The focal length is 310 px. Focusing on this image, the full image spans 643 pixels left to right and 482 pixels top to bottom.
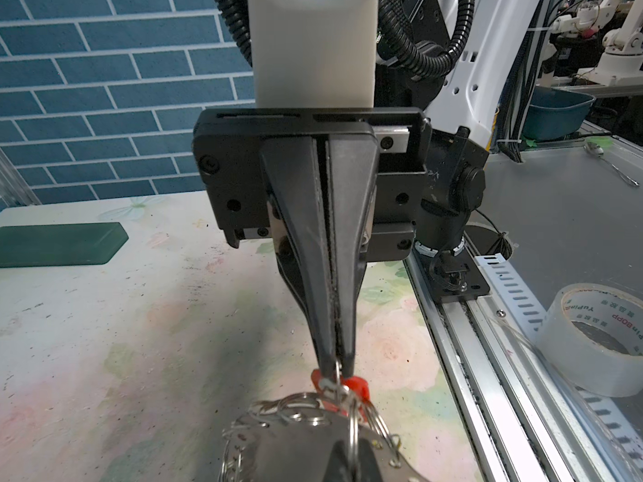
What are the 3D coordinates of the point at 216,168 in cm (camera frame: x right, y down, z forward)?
(-3.8, -2.4, 12.1)

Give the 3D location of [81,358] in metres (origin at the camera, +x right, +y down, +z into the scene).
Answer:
(-0.257, 0.119, 0.346)

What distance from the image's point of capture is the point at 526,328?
308 millimetres

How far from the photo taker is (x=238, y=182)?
0.406 ft

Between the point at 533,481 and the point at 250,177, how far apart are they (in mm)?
282

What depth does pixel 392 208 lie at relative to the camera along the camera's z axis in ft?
0.46

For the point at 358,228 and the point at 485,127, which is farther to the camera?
the point at 485,127

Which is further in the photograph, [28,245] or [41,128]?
[41,128]

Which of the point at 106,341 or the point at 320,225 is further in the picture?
the point at 106,341

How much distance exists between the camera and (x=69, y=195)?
709 millimetres

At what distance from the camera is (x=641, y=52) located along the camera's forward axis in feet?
2.90

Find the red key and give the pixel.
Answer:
[358,385]

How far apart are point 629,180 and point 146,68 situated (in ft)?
2.86

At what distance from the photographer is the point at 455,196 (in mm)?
324

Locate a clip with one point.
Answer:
(297, 409)

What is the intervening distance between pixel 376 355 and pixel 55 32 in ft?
2.21

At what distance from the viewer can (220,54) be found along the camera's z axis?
57.2cm

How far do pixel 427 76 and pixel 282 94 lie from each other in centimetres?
11.1

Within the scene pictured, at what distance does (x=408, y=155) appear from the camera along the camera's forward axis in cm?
13.2
